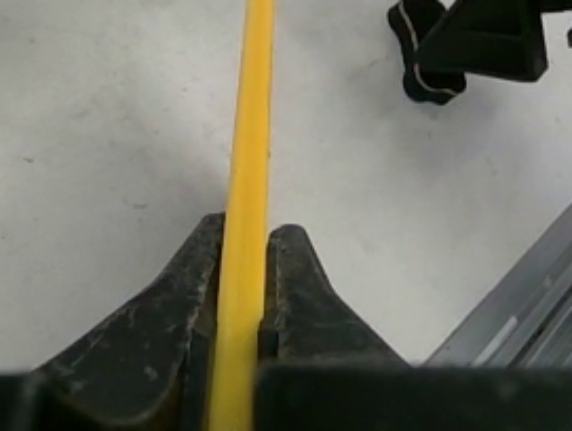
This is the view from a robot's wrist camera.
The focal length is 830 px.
[request] distance from camera to point 64,96?
[reply] 402 millimeters.
[request] Please report the distance between the lens and point 473,218.
[reply] 524 millimeters.
[request] Give me the range from the camera to point 17,144.
[reply] 382 millimeters.
[request] In this picture, how far from the camera is point 347,205?
[reply] 473 millimeters.
